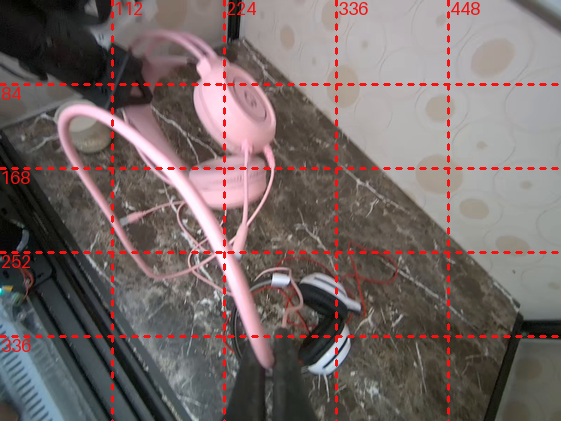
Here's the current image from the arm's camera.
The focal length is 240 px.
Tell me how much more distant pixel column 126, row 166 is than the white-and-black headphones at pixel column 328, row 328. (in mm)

118 millimetres

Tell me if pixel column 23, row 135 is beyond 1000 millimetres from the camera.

no

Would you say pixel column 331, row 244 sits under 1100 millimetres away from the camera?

yes

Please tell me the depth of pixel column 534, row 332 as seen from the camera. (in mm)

632 millimetres

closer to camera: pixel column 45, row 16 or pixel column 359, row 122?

pixel column 45, row 16

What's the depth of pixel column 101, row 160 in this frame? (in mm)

512 millimetres

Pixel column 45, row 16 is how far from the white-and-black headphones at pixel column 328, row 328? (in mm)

490 millimetres

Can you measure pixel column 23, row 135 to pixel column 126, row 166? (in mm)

224 millimetres

